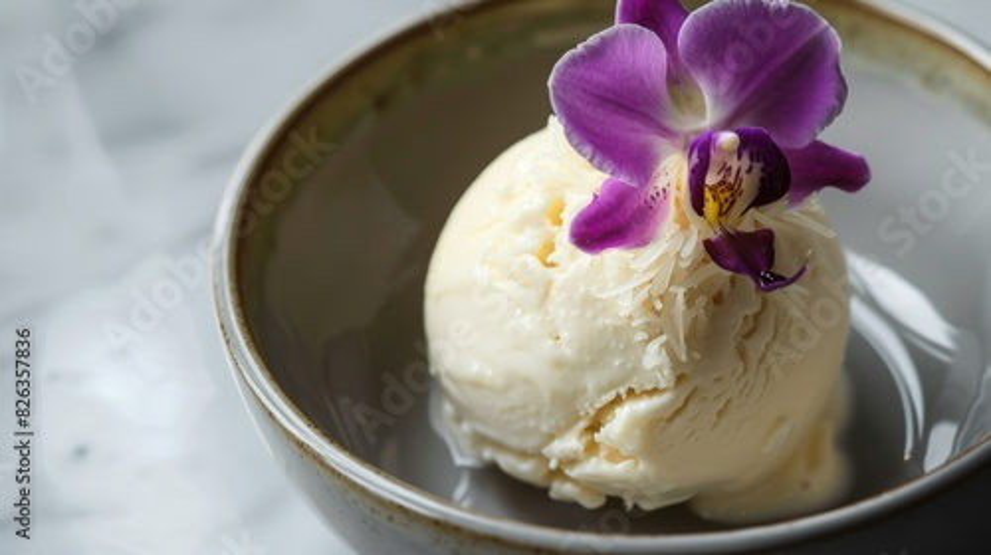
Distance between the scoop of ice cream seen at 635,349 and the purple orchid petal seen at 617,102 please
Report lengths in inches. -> About 1.4 inches.
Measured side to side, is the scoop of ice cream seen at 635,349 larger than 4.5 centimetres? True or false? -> True.
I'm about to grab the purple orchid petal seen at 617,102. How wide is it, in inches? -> About 0.8 inches.
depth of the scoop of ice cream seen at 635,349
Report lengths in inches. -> About 11.7 inches.
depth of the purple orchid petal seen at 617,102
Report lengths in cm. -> About 28.6 centimetres.
